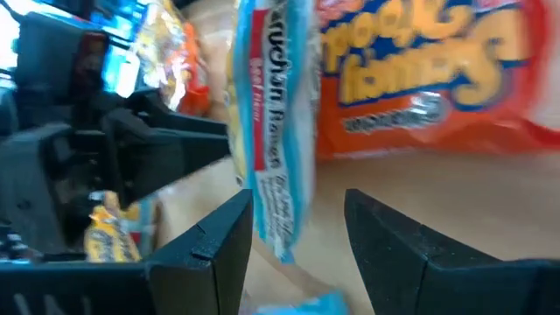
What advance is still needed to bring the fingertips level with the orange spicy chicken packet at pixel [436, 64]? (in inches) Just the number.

0.7

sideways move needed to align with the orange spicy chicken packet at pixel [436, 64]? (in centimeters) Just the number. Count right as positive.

5.0

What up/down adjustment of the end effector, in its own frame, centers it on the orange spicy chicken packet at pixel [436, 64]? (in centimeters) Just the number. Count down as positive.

-5.1

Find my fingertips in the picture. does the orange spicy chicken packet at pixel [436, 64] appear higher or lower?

higher

